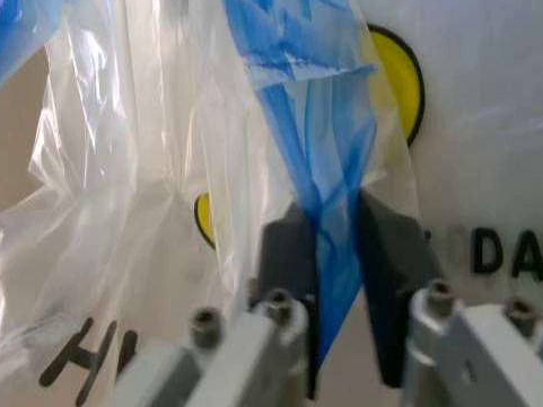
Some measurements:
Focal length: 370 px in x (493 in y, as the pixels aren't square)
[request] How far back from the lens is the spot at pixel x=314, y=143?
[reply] 12.2 cm
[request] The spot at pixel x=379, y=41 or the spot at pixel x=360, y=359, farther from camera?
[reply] the spot at pixel x=360, y=359
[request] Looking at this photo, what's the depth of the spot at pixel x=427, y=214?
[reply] 15.3 cm
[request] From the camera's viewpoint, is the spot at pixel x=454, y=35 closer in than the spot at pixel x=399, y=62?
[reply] yes
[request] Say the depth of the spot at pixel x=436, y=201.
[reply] 14.7 cm
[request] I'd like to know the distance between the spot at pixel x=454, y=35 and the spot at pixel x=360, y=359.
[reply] 16.3 cm
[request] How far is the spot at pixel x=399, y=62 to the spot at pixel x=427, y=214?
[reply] 4.9 cm
